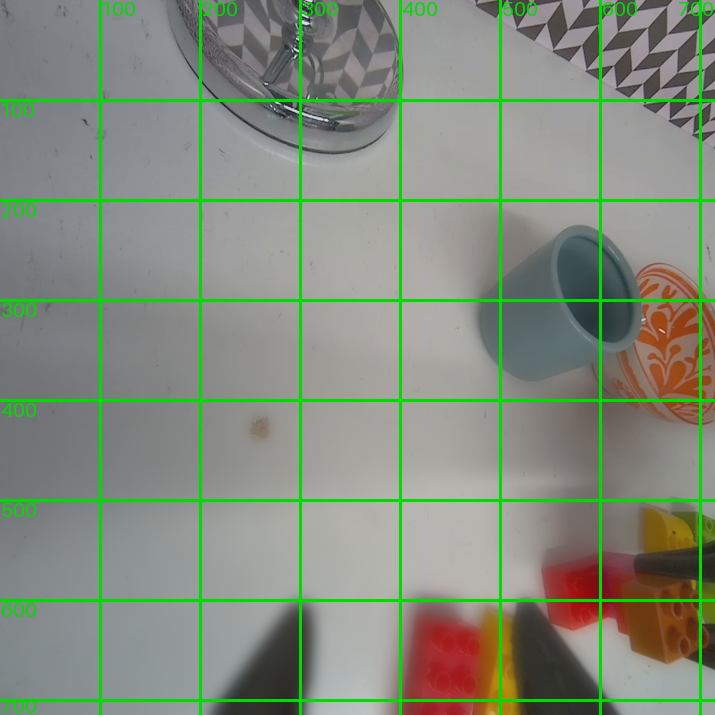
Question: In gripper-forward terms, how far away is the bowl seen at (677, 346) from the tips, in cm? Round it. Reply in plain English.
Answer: The fingertips would draw even with the bowl seen at (677, 346) after a forward move of 25 centimeters.

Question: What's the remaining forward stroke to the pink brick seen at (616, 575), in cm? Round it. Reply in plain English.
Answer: The gripper's remaining advance to be level with the pink brick seen at (616, 575) is 11 centimeters.

